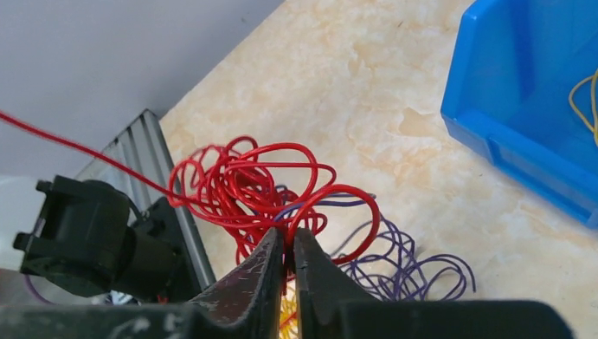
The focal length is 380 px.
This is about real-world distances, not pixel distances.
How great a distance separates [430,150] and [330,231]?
0.362 feet

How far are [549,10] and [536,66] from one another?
4.0 centimetres

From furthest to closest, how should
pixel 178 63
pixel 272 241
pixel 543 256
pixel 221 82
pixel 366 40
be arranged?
pixel 178 63
pixel 221 82
pixel 366 40
pixel 543 256
pixel 272 241

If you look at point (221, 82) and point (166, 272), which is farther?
point (221, 82)

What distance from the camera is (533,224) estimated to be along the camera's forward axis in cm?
25.0

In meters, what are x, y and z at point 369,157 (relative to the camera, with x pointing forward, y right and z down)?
(0.346, 0.066, -0.011)

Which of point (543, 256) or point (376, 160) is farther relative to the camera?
point (376, 160)

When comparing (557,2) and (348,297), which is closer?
(348,297)

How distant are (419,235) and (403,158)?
0.239 ft

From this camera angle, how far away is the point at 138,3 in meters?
0.521

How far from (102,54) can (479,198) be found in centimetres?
52.7

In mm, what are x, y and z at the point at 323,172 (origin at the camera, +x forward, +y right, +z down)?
(366, 24, 3)

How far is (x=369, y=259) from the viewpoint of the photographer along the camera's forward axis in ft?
0.976

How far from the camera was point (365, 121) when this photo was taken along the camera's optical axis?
36.8 centimetres

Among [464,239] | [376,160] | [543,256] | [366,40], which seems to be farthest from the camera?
[366,40]

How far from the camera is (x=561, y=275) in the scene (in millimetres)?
229

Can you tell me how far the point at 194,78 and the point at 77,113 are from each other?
184mm

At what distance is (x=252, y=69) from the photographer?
1.694ft

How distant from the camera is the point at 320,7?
50.1cm

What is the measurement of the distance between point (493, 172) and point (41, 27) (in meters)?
0.557

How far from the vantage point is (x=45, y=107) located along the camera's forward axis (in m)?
0.549

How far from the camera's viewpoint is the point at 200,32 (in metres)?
0.580

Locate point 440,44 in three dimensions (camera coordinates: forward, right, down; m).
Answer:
(0.367, 0.138, -0.121)
